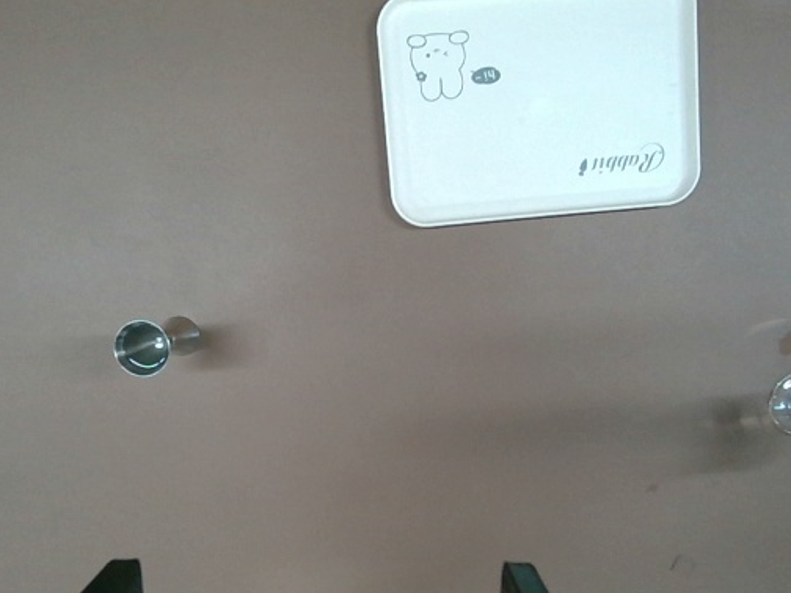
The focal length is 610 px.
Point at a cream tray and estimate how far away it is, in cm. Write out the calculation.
Position in the image: (545, 104)
Opposite edges: (383, 111), (698, 87)
Span in pixels = sqrt((698 - 383)^2 + (111 - 87)^2) = 316 px
Real span: about 31.1 cm
Distance from the camera = focal length * real span / span in pixels = 610 * 31.1 / 316 = 60.0 cm
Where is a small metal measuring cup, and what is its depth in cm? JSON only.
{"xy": [145, 347], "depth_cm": 51.8}
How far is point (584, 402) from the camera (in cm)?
63.8
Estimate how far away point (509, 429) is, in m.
0.640
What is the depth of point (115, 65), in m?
0.587
